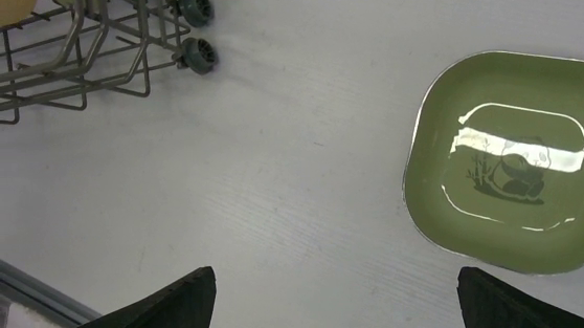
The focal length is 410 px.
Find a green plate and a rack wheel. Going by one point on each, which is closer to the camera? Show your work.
Green plate: pixel (529, 141), depth ≈ 30.6 cm
Rack wheel: pixel (194, 5), depth ≈ 38.9 cm
Compare the depths: 30.6 < 38.9
Closer to the camera: green plate
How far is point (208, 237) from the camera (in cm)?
43.4
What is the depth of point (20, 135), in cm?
51.8
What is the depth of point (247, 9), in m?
0.403
